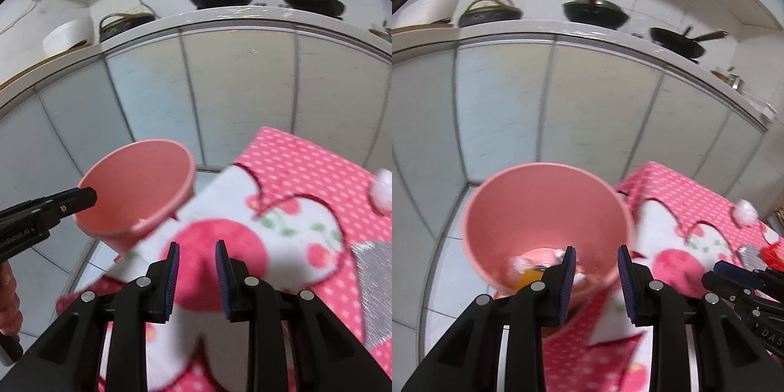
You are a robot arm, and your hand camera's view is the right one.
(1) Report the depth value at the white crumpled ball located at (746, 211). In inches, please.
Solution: It's roughly 11.2 inches from the lens.
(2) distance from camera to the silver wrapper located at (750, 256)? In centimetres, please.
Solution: Roughly 23.8 centimetres.
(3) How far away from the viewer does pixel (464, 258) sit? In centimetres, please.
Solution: The depth is 58.5 centimetres.
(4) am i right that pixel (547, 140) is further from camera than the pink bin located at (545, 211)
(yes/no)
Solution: Yes
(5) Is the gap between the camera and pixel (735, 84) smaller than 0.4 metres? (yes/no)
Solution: No
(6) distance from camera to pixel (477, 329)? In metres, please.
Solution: 0.047 metres.
